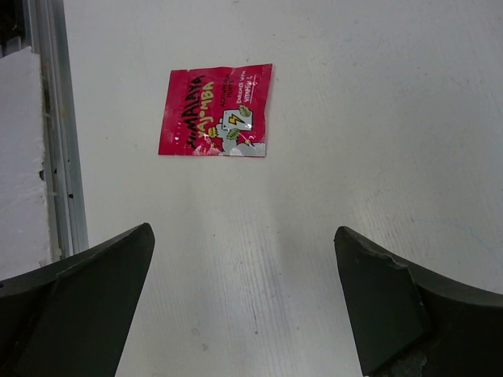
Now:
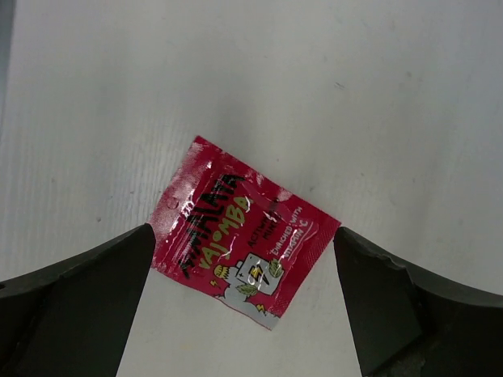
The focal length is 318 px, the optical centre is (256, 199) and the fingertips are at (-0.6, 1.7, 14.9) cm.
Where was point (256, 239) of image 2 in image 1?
[224, 100]
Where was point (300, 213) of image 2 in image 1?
[245, 73]
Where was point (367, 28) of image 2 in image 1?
out of view
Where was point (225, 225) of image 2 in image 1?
[204, 105]
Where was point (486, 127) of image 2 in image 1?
out of view
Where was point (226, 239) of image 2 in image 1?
[207, 111]
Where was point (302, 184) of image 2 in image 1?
[240, 59]
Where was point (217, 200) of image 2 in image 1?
[194, 95]
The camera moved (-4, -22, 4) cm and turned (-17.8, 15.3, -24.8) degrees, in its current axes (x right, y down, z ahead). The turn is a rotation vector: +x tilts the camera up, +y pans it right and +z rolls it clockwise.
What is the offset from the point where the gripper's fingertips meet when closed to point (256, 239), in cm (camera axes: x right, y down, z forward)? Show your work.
Match in image 1: (224, 100)
Lens distortion: small
Without the rotation = (224, 100) rotated by (17.8, -15.3, 24.8) degrees = (203, -57)
Disparity in y = -57 - 239 = -296 px
Pixels from centre = -57 - 199 = -256 px
Depth = (focal length * move down - pixels from centre * move ahead) / disparity = (318 * (-22) - (-256) * 4) / (-296) = (-6996 - (-1024)) / (-296) = -5972 / (-296) = 20.2 cm
Right of the camera = (x - centre x) * depth / focal length = (256 - 256) * 20.2 / 318 = 0.0 cm
Down from the camera = (y - centre y) * depth / focal length = (239 - 199) * 20.2 / 318 = 2.5 cm
From the fingertips = (right, down, depth) - fingertips = (0.0, 2.5, 20.2) - (-0.6, 1.7, 14.9) = (0.6, 0.8, 5.3) cm
Would closing now pinch that exact spot? no
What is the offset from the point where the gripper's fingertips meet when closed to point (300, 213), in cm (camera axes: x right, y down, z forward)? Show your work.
Match in image 1: (245, 73)
Lens distortion: small
Without the rotation = (245, 73) rotated by (17.8, -15.3, 24.8) degrees = (241, -76)
Disparity in y = -76 - 213 = -289 px
Pixels from centre = -76 - 199 = -275 px
Depth = (focal length * move down - pixels from centre * move ahead) / disparity = (318 * (-22) - (-275) * 4) / (-289) = (-6996 - (-1100)) / (-289) = -5896 / (-289) = 20.4 cm
Right of the camera = (x - centre x) * depth / focal length = (300 - 256) * 20.4 / 318 = 2.8 cm
Down from the camera = (y - centre y) * depth / focal length = (213 - 199) * 20.4 / 318 = 0.9 cm
From the fingertips = (right, down, depth) - fingertips = (2.8, 0.9, 20.4) - (-0.6, 1.7, 14.9) = (3.4, -0.8, 5.5) cm
Would closing now pinch that exact spot? no
